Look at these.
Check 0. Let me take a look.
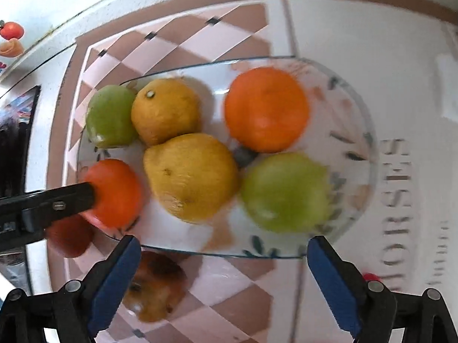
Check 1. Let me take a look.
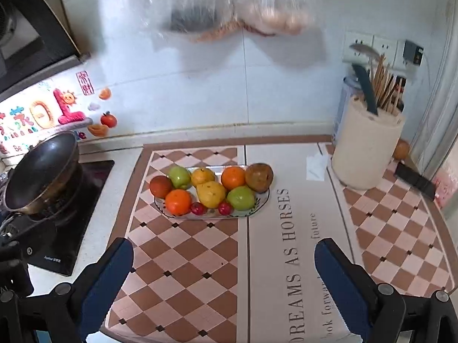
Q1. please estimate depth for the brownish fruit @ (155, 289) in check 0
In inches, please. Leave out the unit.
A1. 6

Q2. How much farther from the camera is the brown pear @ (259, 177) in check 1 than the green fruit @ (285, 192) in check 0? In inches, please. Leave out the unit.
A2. 14

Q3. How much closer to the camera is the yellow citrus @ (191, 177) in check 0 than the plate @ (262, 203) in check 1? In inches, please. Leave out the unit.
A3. 14

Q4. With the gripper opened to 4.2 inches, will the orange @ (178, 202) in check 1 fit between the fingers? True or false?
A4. True

